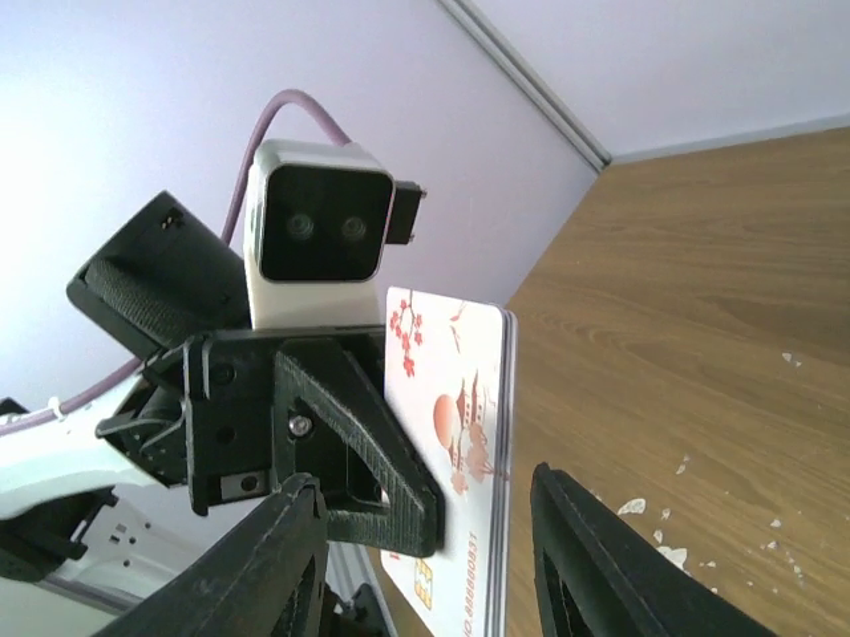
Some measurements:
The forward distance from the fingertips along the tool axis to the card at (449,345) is 3.1 centimeters.
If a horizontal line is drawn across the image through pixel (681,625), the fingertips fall above it.
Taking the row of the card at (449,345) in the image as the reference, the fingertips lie below it.
